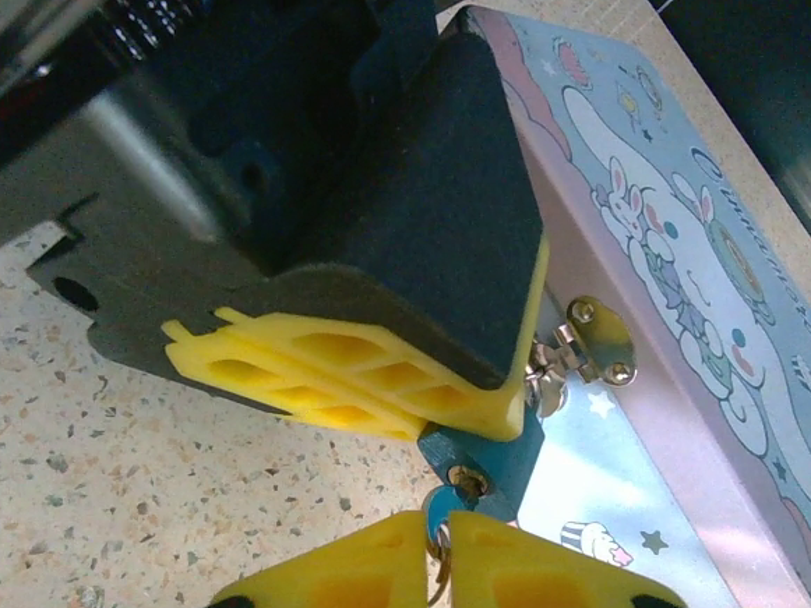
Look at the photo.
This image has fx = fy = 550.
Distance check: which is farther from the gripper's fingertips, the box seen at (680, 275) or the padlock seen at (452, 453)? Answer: the box
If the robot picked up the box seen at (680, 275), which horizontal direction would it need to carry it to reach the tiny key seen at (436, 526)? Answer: left
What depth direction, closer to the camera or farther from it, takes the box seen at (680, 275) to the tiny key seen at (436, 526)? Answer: closer
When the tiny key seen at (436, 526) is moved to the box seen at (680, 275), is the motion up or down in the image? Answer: up
